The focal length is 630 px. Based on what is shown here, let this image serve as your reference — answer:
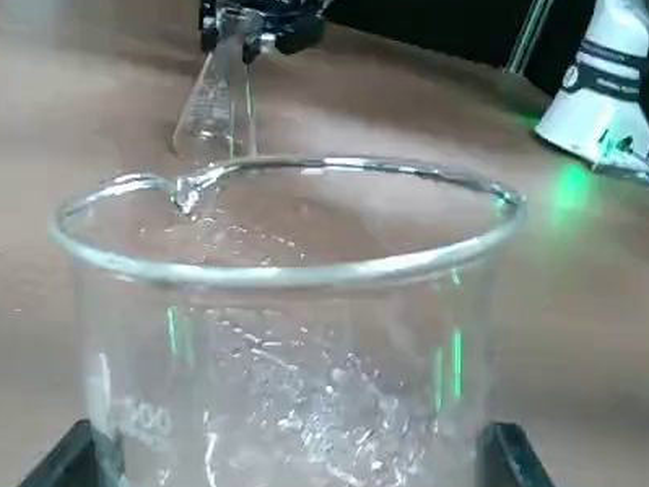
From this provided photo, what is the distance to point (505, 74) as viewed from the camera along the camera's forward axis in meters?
1.642

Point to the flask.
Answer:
[217,108]

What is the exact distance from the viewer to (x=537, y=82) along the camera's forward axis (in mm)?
1642

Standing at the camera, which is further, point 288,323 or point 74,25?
point 74,25

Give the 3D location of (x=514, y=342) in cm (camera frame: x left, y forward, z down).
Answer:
(-15.0, 49.6, 7.8)

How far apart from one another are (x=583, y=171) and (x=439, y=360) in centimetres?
95.4

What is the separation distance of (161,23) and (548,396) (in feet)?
3.008

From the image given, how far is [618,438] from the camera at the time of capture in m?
0.427

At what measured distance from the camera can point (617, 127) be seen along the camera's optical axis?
1.042 m

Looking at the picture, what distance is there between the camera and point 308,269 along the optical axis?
0.127 m

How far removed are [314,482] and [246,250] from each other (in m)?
0.095

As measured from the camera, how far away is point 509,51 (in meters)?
1.708

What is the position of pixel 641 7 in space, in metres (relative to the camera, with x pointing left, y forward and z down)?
(-0.506, 0.981, -0.377)

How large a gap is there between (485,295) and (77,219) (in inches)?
4.53

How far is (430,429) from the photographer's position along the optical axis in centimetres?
14.7

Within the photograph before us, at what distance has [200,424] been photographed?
5.18 inches

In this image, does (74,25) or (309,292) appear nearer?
(309,292)

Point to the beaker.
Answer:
(283, 429)

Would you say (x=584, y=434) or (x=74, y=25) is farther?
(x=74, y=25)
